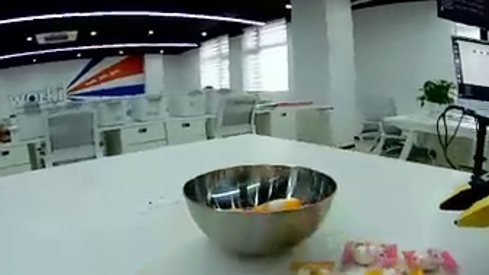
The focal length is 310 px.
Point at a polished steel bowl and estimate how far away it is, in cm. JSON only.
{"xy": [223, 197], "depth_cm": 43.0}
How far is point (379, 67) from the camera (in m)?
4.736
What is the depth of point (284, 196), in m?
0.451
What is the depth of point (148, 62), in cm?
633.2
